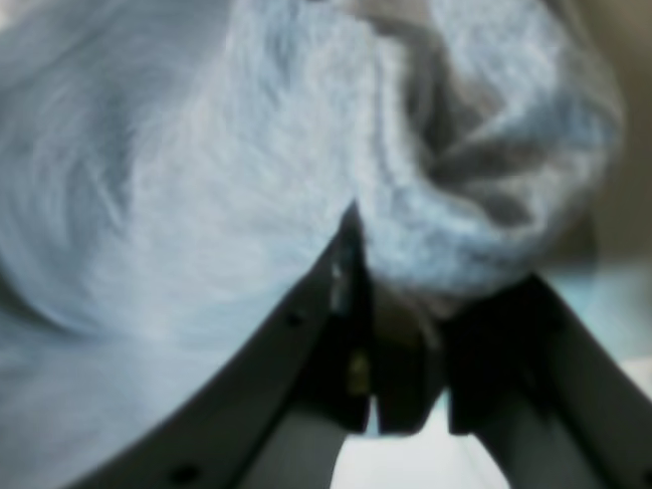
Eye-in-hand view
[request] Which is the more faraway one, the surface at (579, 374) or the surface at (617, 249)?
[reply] The surface at (617, 249) is farther.
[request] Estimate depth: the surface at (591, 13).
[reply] The depth is 6.9 in.
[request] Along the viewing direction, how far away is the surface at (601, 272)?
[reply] Roughly 7.4 in.
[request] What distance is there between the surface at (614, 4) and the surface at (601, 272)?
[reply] About 3.6 in, straight-line.
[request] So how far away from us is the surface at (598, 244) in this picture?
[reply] I'd say 7.4 in.
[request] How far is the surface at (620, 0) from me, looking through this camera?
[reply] Maybe 6.7 in.
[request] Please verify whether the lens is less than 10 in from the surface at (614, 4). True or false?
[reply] true
